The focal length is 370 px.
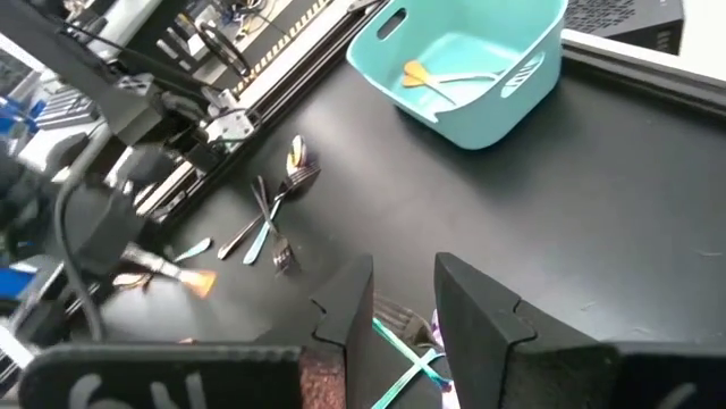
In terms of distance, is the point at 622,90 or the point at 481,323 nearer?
the point at 481,323

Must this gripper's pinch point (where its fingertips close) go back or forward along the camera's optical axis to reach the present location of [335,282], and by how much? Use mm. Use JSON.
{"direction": "back", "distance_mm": 26}

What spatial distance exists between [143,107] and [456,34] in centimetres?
39.0

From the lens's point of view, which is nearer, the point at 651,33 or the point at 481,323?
the point at 481,323

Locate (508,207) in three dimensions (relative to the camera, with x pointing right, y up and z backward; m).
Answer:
(0.121, 0.000, -0.316)

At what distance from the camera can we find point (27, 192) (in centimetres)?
26.8

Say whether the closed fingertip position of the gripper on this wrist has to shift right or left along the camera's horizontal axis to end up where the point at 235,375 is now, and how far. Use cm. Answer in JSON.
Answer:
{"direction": "left", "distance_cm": 2.3}

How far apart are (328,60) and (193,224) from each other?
32.7 centimetres

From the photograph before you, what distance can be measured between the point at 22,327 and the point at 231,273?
13.79 inches

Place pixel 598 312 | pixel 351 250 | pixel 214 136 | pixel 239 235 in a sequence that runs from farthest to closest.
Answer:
pixel 214 136, pixel 239 235, pixel 351 250, pixel 598 312

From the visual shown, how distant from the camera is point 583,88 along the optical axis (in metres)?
0.336

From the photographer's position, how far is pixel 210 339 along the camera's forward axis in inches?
16.53

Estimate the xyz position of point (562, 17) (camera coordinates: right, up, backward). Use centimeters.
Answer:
(15.0, 14.6, -28.2)

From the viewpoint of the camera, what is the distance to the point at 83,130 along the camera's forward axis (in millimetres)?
839

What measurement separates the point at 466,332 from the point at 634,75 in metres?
0.332

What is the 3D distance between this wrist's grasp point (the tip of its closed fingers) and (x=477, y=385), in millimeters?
41

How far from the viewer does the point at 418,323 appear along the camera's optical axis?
0.306m

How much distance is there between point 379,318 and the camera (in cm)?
32.6

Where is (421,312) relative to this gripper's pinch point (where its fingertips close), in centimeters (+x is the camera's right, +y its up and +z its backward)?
(3.4, -7.0, -20.0)

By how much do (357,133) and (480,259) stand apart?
0.236 m

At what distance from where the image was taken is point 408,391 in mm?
283

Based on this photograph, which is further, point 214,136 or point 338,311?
point 214,136

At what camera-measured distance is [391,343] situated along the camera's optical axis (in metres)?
0.308

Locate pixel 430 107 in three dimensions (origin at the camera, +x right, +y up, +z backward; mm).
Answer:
(71, 113, -420)

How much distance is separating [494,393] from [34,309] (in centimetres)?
72.2

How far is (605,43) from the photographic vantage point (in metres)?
0.331

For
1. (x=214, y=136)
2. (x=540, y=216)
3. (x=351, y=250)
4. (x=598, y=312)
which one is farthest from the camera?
(x=214, y=136)
